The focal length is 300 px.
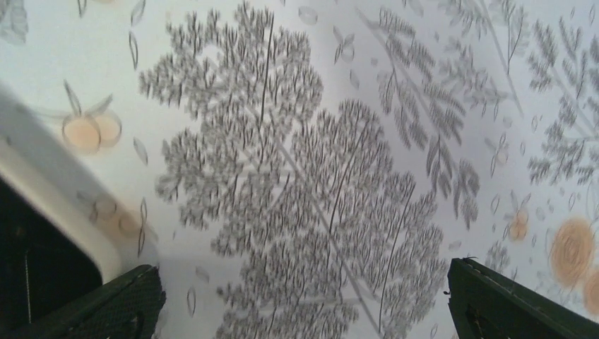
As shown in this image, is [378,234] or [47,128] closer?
[47,128]

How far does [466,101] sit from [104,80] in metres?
0.145

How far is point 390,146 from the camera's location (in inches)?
5.00

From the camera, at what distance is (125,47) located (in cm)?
9.1

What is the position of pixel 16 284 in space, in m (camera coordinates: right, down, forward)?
(-0.079, 0.031, 0.084)

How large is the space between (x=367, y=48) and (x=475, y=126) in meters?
0.067

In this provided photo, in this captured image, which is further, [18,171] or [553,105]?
[553,105]

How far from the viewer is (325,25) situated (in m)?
0.113

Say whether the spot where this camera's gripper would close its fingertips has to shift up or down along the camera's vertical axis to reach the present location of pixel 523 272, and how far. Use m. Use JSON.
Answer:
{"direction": "down", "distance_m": 0.021}

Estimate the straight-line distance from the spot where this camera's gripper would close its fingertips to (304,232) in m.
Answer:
0.023

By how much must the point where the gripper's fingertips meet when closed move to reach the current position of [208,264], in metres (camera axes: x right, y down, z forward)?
(-0.033, -0.002, 0.008)

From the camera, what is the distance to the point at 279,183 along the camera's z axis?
11.1 centimetres

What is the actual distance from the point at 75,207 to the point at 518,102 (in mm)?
194

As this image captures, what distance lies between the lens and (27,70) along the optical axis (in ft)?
0.272

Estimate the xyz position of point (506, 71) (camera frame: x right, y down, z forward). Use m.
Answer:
(0.102, -0.050, 0.149)

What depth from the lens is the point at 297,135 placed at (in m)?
0.112

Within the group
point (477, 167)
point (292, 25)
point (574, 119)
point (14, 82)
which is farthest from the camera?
point (574, 119)

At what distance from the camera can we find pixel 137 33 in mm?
92

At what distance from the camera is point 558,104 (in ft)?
0.540

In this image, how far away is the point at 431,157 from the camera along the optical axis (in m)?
0.135

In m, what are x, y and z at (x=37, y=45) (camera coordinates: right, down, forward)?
(-0.073, -0.035, 0.083)

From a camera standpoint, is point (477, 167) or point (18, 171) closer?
point (18, 171)

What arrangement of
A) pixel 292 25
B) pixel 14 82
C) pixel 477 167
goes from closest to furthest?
pixel 14 82
pixel 292 25
pixel 477 167

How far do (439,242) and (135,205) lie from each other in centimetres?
12.6

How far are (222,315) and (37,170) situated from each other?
7.2cm

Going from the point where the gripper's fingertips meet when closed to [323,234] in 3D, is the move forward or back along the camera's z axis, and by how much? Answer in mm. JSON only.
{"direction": "forward", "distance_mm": 23}
